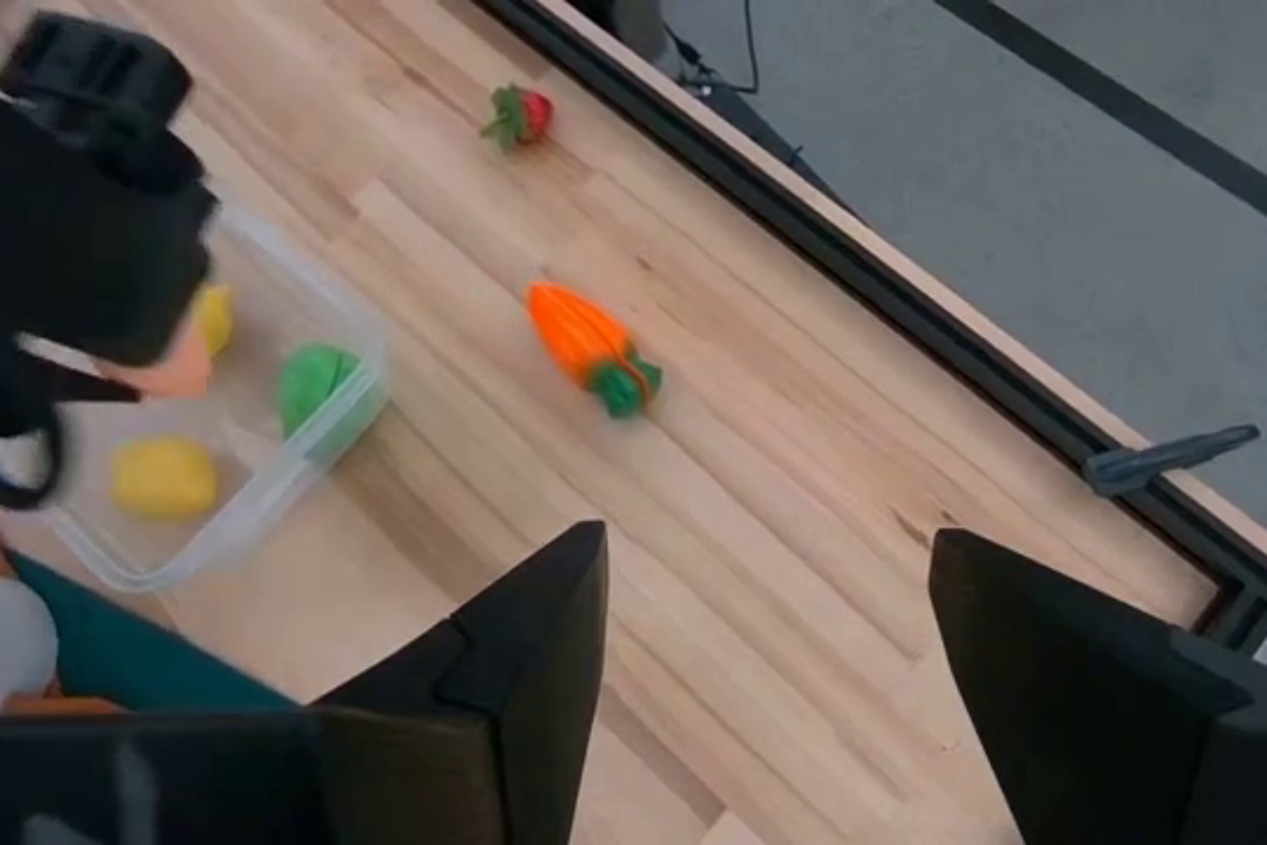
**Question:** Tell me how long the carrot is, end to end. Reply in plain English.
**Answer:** around 9.1 centimeters

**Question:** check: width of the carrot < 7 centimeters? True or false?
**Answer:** True

